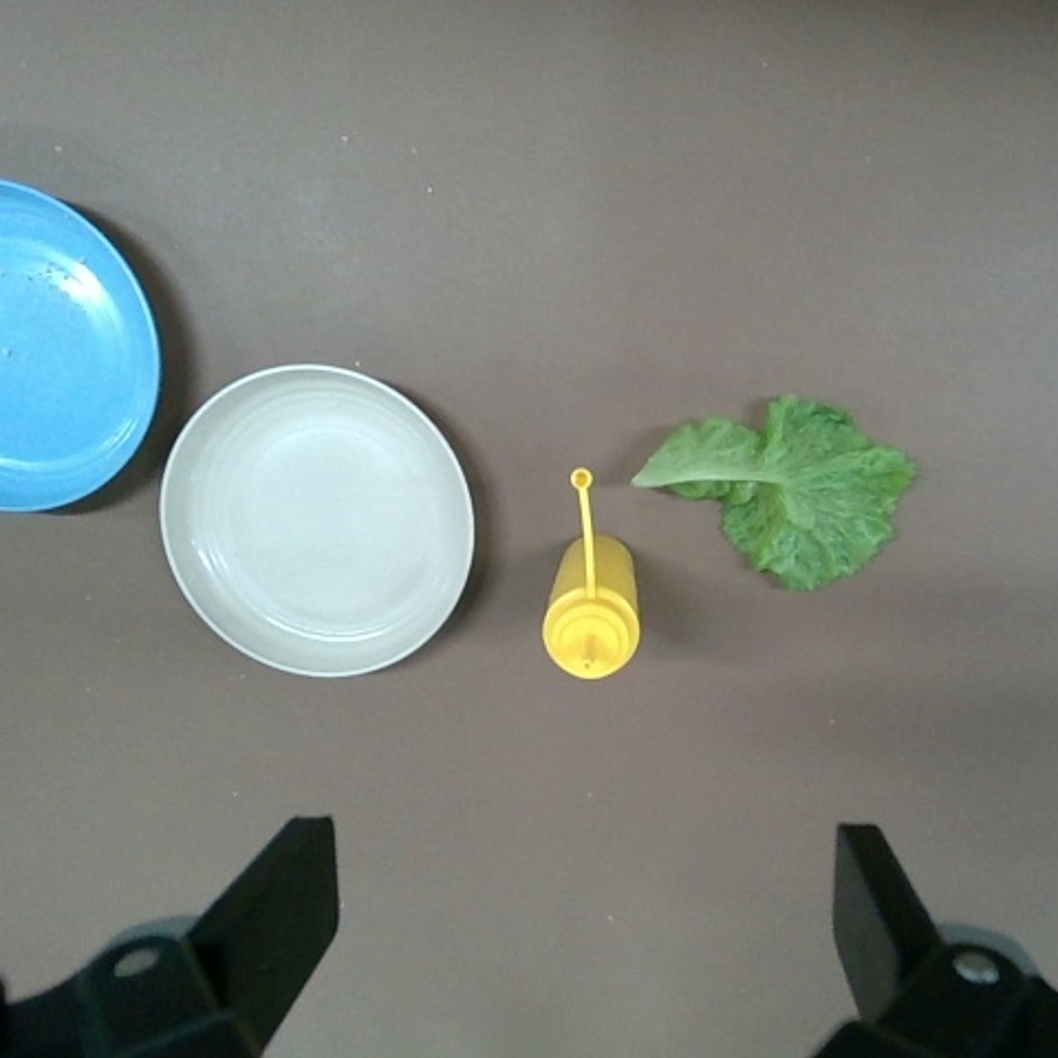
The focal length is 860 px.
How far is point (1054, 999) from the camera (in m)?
0.105
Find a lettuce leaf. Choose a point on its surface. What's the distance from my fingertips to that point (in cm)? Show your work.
Where the fingertips would meet: at (593, 842), depth ≈ 16.4 cm
Lettuce leaf: at (807, 490), depth ≈ 53.1 cm
Ahead = object depth - fingertip depth = 53.1 - 16.4 = 36.7 cm
Right of the fingertips ≈ 10.9 cm
Down from the fingertips ≈ -8.6 cm
Total distance = sqrt(ahead^2 + right^2 + down^2) = sqrt(36.7^2 + 10.9^2 + (-8.6)^2) = 39.2 cm
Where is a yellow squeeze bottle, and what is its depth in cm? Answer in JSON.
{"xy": [591, 616], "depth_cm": 41.2}
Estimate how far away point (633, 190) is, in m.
0.516
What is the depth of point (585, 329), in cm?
53.2
